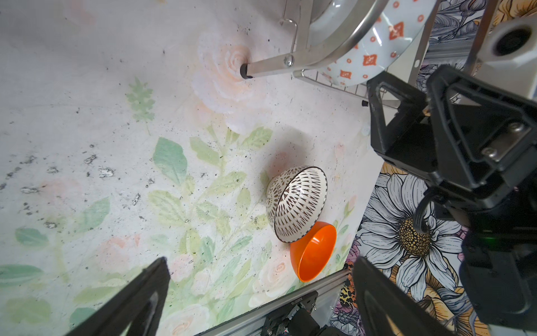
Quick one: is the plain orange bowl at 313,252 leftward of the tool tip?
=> No.
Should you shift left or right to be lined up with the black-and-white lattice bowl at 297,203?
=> Easy: right.
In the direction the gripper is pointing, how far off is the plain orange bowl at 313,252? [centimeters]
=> Around 20.7 cm to go.
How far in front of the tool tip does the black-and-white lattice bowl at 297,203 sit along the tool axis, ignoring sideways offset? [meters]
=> Roughly 0.202 m ahead of the tips.
